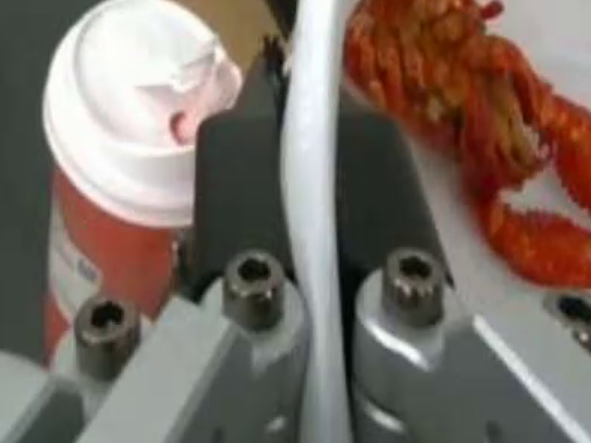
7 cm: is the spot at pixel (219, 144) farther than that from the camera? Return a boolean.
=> True
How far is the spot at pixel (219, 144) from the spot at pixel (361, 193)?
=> 2.3 cm
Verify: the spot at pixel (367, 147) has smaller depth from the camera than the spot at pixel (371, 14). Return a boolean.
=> True
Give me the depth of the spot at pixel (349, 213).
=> 11.1 cm
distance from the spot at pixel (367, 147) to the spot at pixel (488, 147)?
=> 7.7 cm
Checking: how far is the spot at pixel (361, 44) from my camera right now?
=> 17.6 cm
